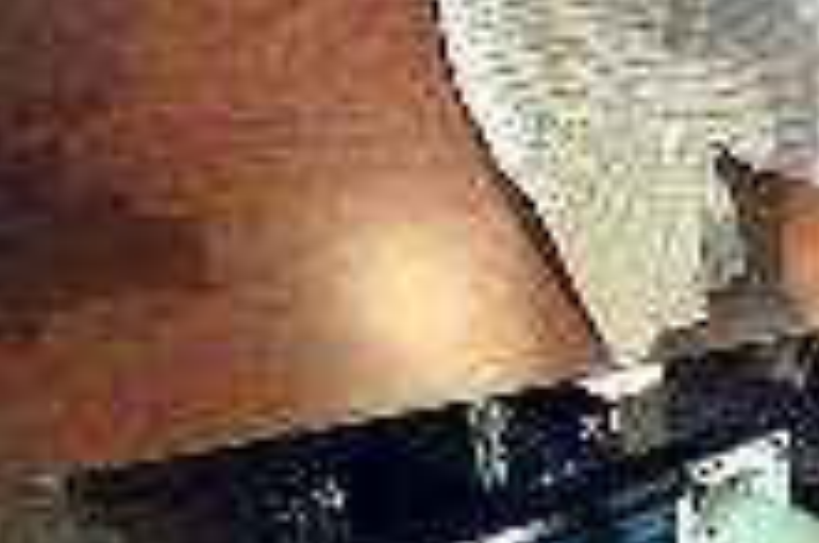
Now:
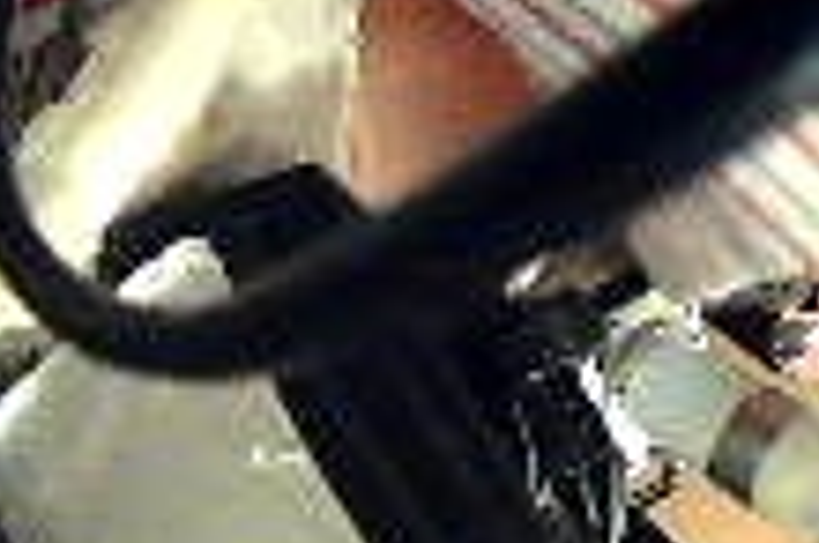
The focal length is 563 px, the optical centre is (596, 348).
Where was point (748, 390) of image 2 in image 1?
out of view
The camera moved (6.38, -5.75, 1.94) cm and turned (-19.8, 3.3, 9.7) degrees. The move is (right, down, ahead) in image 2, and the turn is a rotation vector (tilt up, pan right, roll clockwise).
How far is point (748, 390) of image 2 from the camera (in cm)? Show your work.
In image 1: out of view, so can't triangulate
Depth by eye: about 42.5 cm
